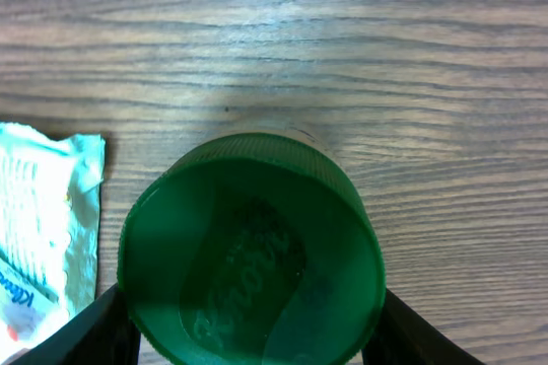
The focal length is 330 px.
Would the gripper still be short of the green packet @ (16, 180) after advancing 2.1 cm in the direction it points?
Yes.

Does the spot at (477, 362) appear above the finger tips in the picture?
No.

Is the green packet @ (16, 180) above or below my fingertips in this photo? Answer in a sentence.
In the photo, the green packet @ (16, 180) is above the fingertips.

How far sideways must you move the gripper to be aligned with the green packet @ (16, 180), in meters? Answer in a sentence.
Taken left-right from the claw, the green packet @ (16, 180) is located 0.096 m to the left.

